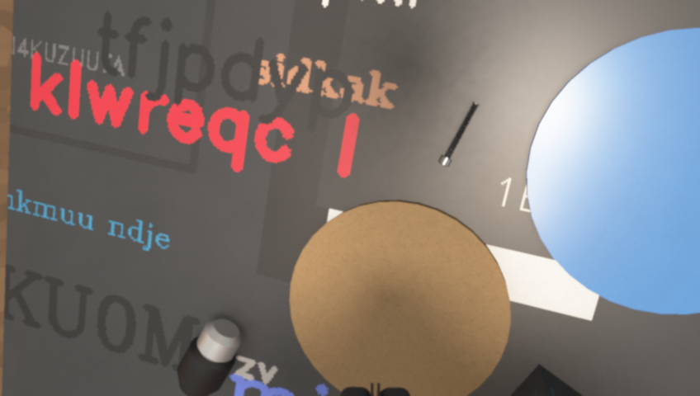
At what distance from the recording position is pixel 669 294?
20.0cm

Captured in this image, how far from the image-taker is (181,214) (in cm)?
24.5

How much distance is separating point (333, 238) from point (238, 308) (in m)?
0.059

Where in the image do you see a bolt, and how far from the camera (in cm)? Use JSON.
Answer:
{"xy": [446, 157], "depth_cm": 20.9}

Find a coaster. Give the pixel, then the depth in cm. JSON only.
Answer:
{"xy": [400, 301], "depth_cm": 22.4}

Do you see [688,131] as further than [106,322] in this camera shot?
No

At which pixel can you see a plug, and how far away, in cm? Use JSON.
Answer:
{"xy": [209, 358], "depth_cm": 23.3}

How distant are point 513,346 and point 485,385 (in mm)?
22

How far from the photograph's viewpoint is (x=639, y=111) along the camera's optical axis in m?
0.191

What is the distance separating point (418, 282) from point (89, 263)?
15.8 centimetres

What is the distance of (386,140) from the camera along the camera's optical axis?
0.217m

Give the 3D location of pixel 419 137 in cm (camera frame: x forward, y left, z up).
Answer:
(21.4, -2.8, 2.4)

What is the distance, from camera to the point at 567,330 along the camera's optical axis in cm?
21.5

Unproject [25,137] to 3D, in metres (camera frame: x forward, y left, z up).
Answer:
(0.256, 0.154, 0.029)

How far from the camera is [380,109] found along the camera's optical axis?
21.6cm

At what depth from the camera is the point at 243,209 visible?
9.34 inches

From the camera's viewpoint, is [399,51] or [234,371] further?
[234,371]

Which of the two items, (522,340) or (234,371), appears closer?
(522,340)

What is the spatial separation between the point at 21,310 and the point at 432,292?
20.9 centimetres

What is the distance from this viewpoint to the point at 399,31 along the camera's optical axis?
0.208 meters
